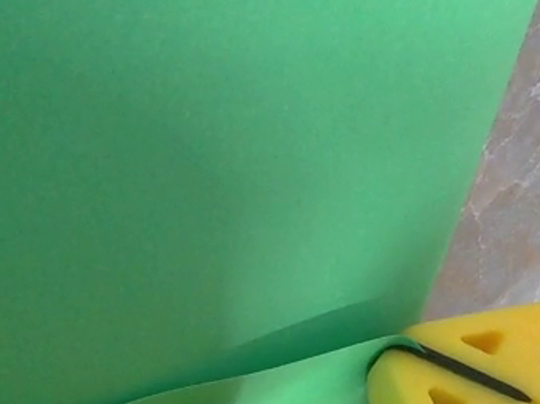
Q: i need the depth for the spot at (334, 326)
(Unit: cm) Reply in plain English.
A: From the lens, the spot at (334, 326) is about 10.0cm away.
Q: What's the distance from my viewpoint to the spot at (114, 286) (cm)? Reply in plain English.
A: Measured from the camera, the spot at (114, 286) is 6.6cm away.
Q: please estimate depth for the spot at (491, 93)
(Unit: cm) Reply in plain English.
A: The distance from the camera to the spot at (491, 93) is 10.7cm.
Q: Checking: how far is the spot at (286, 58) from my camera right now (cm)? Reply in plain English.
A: The spot at (286, 58) sits 7.1cm from the camera.
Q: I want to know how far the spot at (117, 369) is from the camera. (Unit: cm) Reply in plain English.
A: The distance from the camera to the spot at (117, 369) is 7.1cm.
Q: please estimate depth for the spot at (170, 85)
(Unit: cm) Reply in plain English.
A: The spot at (170, 85) appears at a camera distance of 6.1cm.
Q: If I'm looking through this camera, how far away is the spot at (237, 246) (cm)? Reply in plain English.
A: The distance between the lens and the spot at (237, 246) is 7.7cm.
